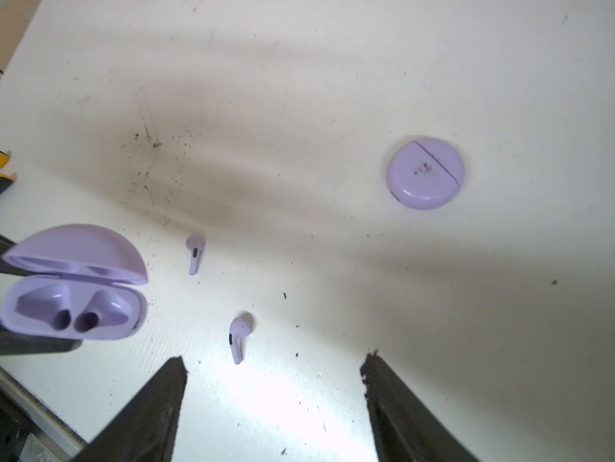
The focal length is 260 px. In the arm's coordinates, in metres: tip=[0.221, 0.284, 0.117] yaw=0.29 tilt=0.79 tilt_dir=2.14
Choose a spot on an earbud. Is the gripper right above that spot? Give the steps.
Earbud: pixel (240, 329)
Spot straight below the gripper: (309, 336)
Error right in the picture ~ -0.053 m
Error up in the picture ~ 0.005 m
Picture right, in the arm's axes = (cos(yaw), sin(yaw)) = (cos(0.29), sin(0.29)) = (0.958, 0.286)
Picture up, in the arm's axes = (-sin(yaw), cos(yaw)) = (-0.286, 0.958)
Move = error right * picture right + error up * picture up = -0.053 * (0.958, 0.286) + 0.005 * (-0.286, 0.958) = (-0.052, -0.010) m
Target = tip + move = (0.221, 0.284) + (-0.052, -0.010) = (0.169, 0.274) m
Length of the move = sqrt((-0.052)**2 + (-0.010)**2) = 0.053 m
Lined up (within 0.02 m)? 0.053 >= 0.02, so no
